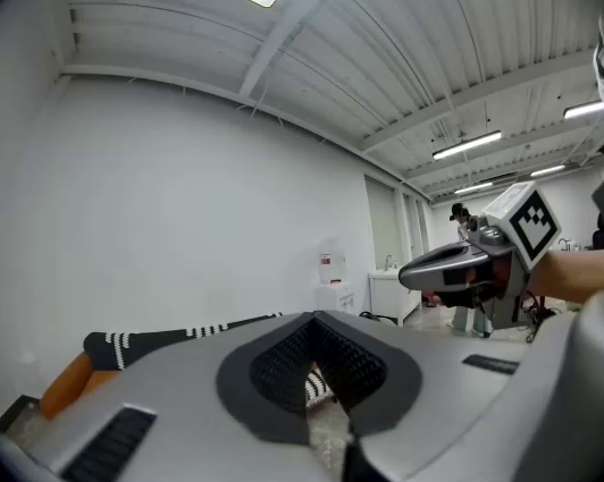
[request] Which is closer to where the photo was taken from, pixel x=199, y=243 or pixel x=248, y=243? Reply in plain English.
[reply] Pixel x=199, y=243 is closer to the camera.
[request] Which is closer to where the photo was taken from, pixel x=342, y=165 or pixel x=166, y=230? Reply in plain English.
[reply] Pixel x=166, y=230 is closer to the camera.
[request] Which is closer to where the photo was taken from, pixel x=394, y=200 or pixel x=259, y=177? Reply in plain English.
[reply] Pixel x=259, y=177 is closer to the camera.
